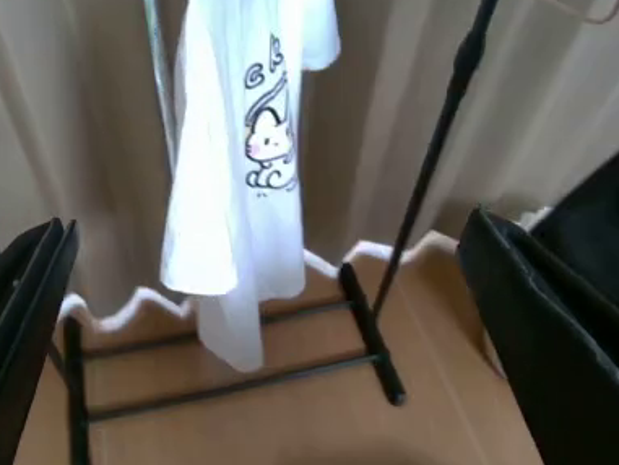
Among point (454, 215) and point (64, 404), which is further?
point (454, 215)

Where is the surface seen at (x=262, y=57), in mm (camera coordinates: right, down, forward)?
(-57, -206, 635)

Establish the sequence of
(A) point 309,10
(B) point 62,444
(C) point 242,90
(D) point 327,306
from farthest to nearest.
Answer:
(D) point 327,306 > (B) point 62,444 > (A) point 309,10 > (C) point 242,90

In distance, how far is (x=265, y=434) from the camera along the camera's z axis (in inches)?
48.52

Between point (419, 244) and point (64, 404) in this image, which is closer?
point (64, 404)

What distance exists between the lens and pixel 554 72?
3.784 ft

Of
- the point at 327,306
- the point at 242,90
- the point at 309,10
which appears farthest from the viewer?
the point at 327,306

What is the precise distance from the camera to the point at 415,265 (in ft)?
5.169

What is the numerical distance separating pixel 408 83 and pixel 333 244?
47.2 cm

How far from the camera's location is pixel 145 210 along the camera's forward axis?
1120 millimetres

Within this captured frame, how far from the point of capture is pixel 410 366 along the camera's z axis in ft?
4.518

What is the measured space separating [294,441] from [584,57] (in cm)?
101.9

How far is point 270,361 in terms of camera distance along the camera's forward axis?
52.90 inches

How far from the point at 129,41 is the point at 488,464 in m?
1.155

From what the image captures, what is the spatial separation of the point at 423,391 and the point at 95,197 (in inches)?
35.39

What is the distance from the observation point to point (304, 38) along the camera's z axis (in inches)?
33.72

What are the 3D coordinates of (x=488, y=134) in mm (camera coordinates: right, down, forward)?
(405, -225, 1308)

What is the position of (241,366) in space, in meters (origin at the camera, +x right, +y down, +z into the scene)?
(-0.126, 0.247, 0.965)

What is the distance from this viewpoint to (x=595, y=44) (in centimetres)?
115.2

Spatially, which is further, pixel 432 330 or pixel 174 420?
pixel 432 330

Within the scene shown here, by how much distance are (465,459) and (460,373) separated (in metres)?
0.212

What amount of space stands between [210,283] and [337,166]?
71.9cm

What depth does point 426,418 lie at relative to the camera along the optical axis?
51.03 inches
